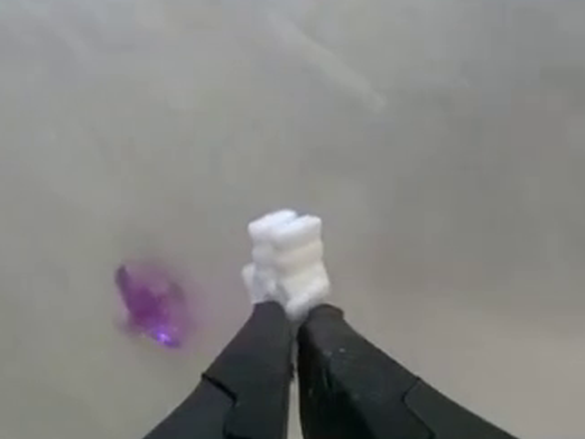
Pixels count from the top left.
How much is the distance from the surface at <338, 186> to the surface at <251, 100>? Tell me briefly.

Around 2.6 cm.

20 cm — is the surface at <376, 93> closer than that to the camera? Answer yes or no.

yes

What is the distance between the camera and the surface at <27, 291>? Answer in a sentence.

It's 16.2 cm away.

